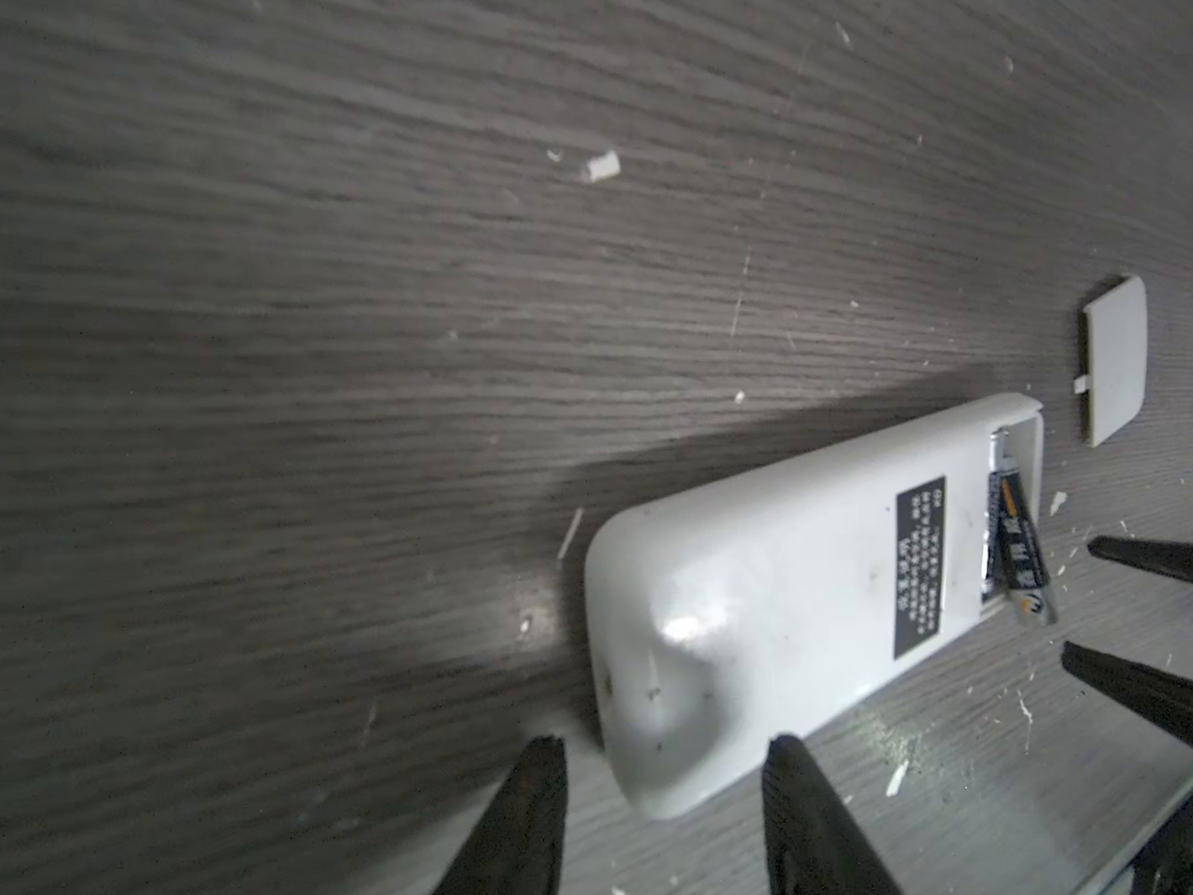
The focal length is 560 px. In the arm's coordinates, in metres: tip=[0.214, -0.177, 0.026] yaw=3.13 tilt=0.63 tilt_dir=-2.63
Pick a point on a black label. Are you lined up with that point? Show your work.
Black label: pixel (922, 502)
Spot straight below the gripper: (651, 779)
Error right in the image ≈ 0.065 m
Error up in the image ≈ 0.037 m
Image right, in the arm's axes = (cos(yaw), sin(yaw)) = (cos(3.13), sin(3.13)) = (-1.000, 0.012)
Image up, in the arm's axes = (-sin(yaw), cos(yaw)) = (-0.012, -1.000)
Move = error right × image right + error up × image up = 0.065 × (-1.000, 0.012) + 0.037 × (-0.012, -1.000) = (-0.065, -0.036) m
New position = tip + move = (0.214, -0.177) + (-0.065, -0.036) = (0.149, -0.213) m
Distance to move = √((-0.065)² + (-0.036)²) = 0.074 m
Lined up (within 0.02 m)? 0.074 ≥ 0.02, so no
